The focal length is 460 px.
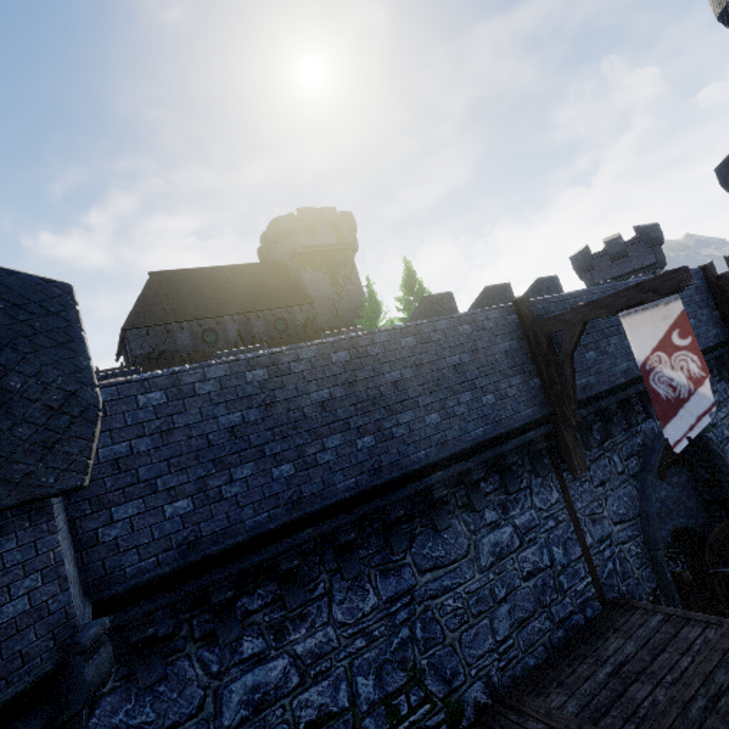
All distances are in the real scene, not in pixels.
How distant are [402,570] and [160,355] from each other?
29.9 meters

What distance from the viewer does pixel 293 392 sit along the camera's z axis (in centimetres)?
726

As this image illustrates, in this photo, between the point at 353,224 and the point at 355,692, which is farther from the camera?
the point at 353,224

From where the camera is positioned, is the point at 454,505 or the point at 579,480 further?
the point at 579,480

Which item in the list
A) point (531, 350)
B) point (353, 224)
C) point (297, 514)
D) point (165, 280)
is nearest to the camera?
point (297, 514)

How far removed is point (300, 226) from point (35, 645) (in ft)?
133

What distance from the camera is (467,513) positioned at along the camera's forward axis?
29.6 ft

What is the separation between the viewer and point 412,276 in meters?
39.8

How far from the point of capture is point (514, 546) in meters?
9.40

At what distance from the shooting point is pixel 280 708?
21.6 ft

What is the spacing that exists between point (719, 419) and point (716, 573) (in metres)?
4.64

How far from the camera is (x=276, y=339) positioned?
36.4 metres

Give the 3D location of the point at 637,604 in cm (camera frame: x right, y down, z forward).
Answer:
(581, 510, 995)

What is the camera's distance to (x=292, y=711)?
665cm

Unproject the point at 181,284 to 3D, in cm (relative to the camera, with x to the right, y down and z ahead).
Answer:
(-1491, -654, 3709)

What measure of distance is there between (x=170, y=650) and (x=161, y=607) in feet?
2.55

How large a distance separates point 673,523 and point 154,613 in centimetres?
1410

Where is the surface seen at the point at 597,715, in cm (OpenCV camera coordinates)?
(368, 553, 741)

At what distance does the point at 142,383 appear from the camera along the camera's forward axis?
6199 millimetres

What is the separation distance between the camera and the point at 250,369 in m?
6.99

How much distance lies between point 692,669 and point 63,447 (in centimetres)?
981

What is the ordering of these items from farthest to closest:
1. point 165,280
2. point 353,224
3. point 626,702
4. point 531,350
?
point 353,224 > point 165,280 > point 531,350 > point 626,702

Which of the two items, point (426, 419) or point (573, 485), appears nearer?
point (426, 419)
